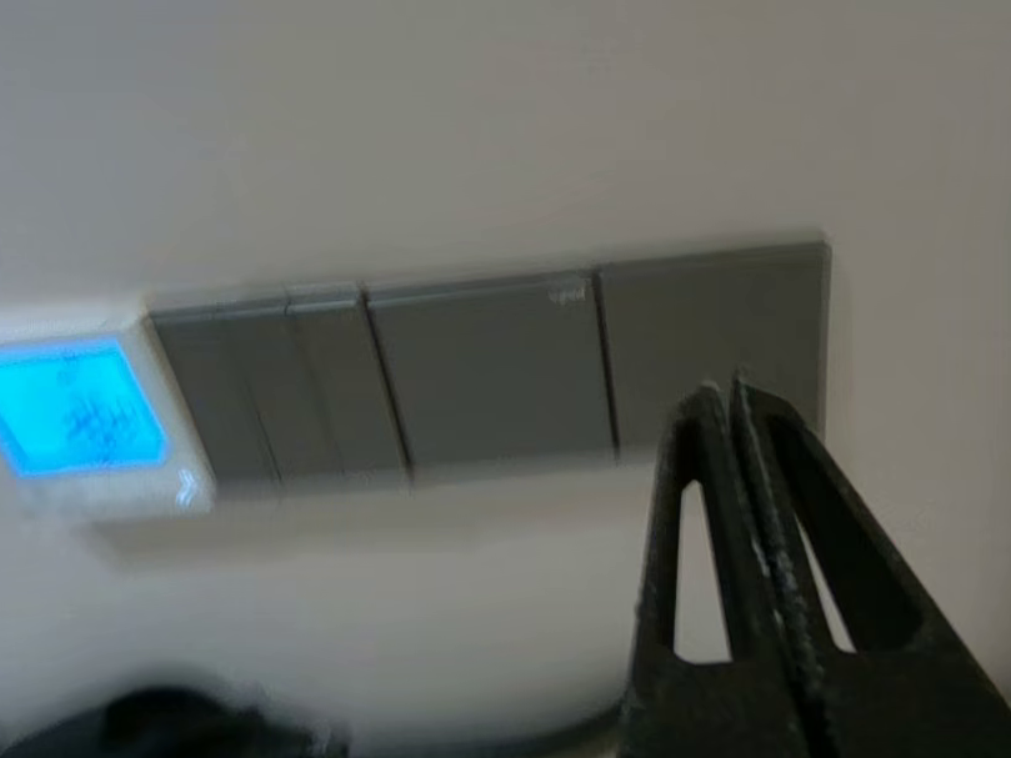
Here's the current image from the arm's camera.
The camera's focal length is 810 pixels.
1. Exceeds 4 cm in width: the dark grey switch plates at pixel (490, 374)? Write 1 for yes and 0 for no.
1
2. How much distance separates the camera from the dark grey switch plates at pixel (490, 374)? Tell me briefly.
Looks like 31.3 cm.
